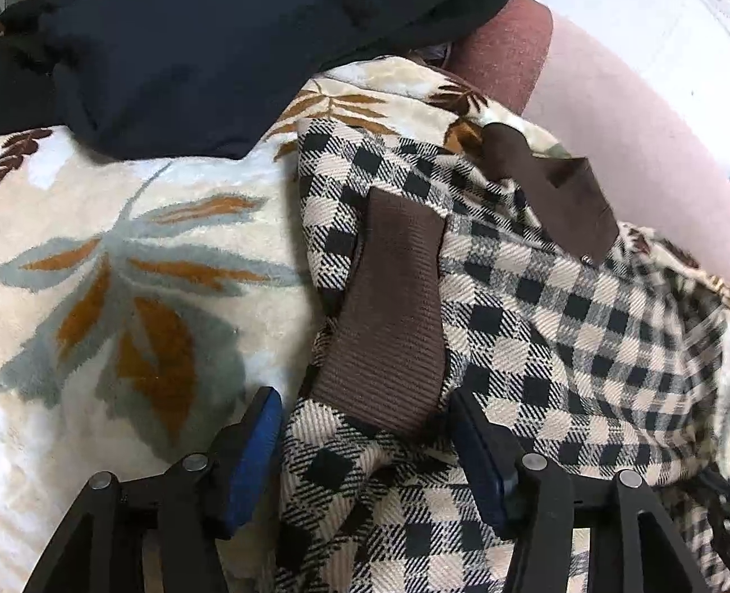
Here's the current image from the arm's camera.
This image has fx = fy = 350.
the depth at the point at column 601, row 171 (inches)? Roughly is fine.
Its depth is about 15 inches.
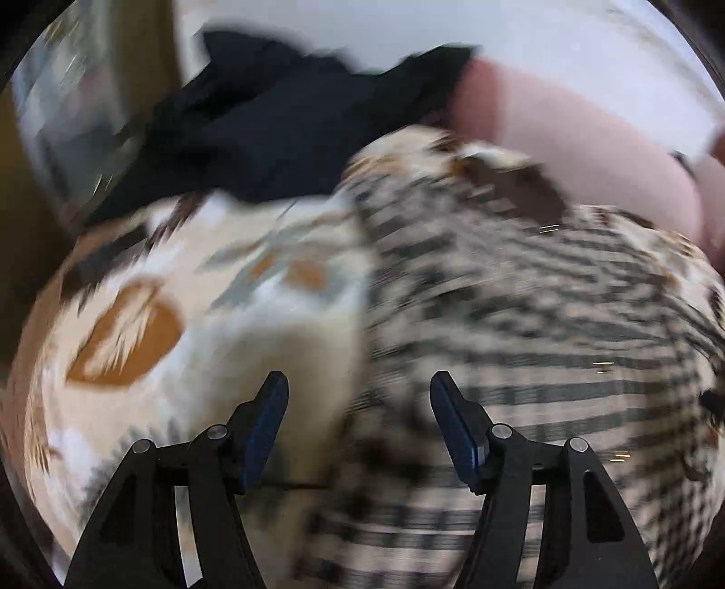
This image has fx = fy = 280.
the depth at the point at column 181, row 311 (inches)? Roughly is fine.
Its depth is about 7 inches.
